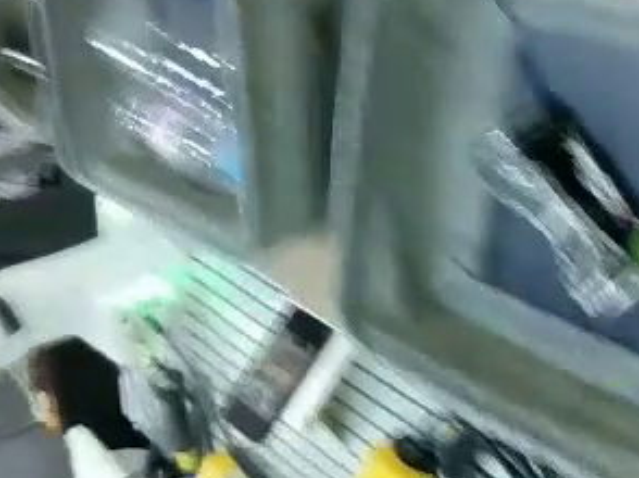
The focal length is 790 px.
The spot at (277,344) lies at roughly 84 centimetres from the camera.
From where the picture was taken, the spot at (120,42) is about 69 centimetres away.
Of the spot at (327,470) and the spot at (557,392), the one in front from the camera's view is the spot at (557,392).
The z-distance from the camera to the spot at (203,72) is 64 centimetres.
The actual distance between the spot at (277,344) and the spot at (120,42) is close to 36 centimetres.
